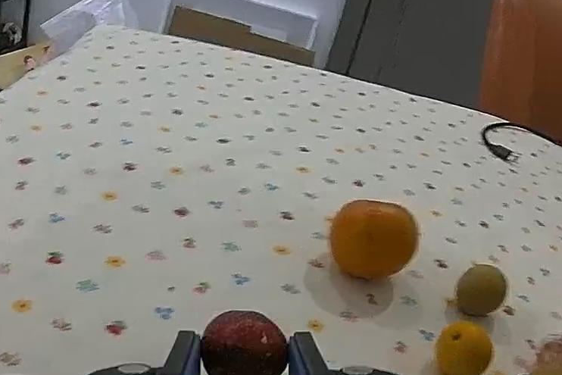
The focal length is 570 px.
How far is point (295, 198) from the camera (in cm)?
31.9
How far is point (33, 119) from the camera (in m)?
0.324
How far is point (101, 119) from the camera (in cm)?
34.5
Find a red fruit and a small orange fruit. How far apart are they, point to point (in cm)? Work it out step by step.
Red fruit: pixel (243, 343), depth ≈ 14.8 cm
Small orange fruit: pixel (373, 237), depth ≈ 25.3 cm
Difference across the image ≈ 6.3 cm
Depth difference = 25.3 - 14.8 = 10.5 cm
Total distance = √(difference across the image² + depth difference²) = √(6.3² + 10.5²) = 12.2 cm
